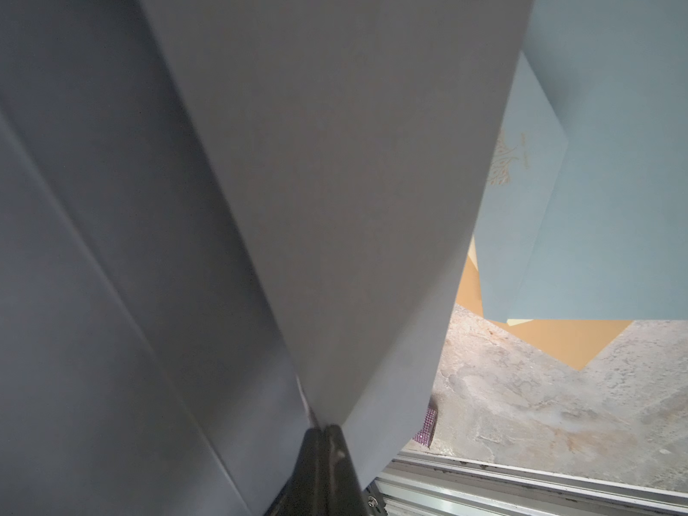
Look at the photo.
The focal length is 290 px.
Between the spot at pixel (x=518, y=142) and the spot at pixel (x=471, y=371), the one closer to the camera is the spot at pixel (x=518, y=142).
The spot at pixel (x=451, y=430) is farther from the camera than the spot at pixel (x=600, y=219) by 12.7 cm.
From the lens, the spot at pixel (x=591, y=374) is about 22.8 cm away.
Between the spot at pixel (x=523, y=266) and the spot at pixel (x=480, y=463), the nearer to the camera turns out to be the spot at pixel (x=523, y=266).
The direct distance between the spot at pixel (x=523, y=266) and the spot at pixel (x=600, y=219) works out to 5.0 cm.
